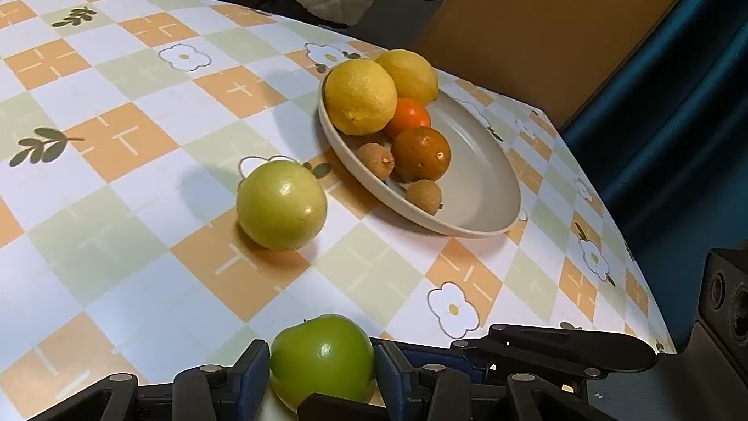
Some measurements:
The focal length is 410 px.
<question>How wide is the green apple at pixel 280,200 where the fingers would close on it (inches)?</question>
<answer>1.8 inches</answer>
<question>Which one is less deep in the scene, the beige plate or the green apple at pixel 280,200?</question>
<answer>the green apple</answer>
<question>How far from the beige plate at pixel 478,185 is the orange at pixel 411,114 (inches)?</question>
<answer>3.8 inches</answer>
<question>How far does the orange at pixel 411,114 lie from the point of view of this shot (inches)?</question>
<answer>12.0 inches</answer>
